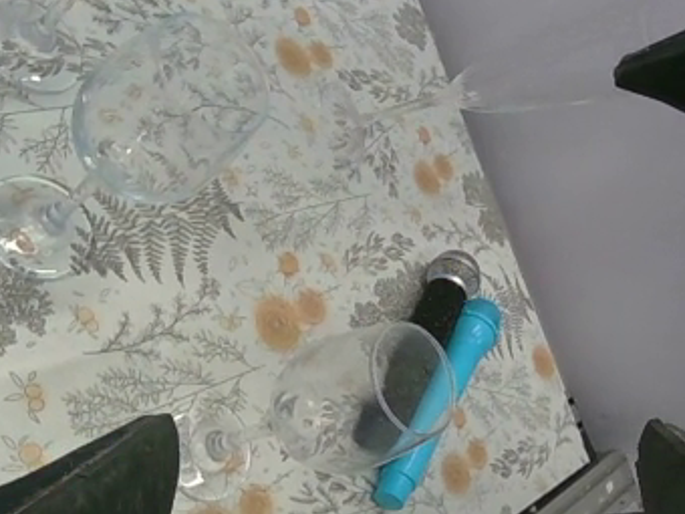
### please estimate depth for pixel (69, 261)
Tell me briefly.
From where the picture was taken, pixel (69, 261) is about 20.3 in away.

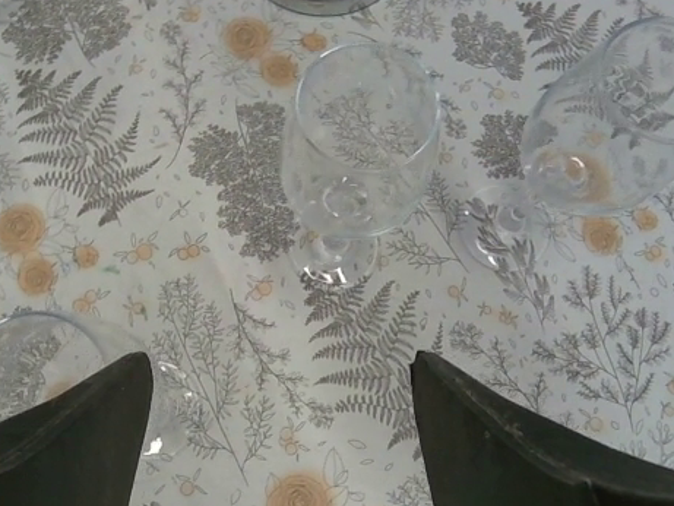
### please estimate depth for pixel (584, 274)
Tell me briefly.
From where the picture was taken, pixel (584, 274) is about 17.5 in away.

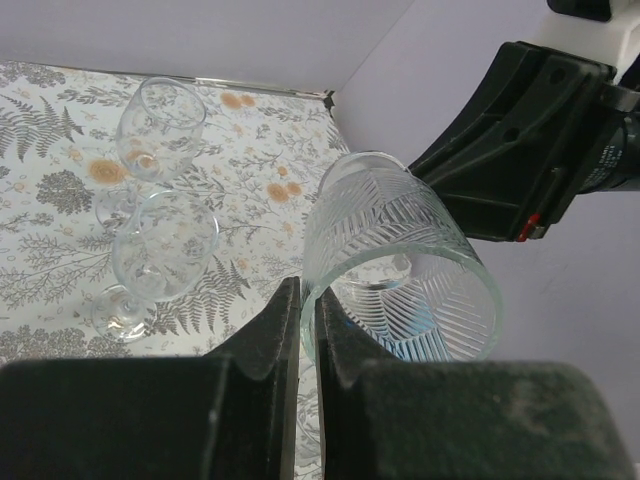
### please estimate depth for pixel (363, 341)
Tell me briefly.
From where the picture was taken, pixel (363, 341) is about 3.5 in away.

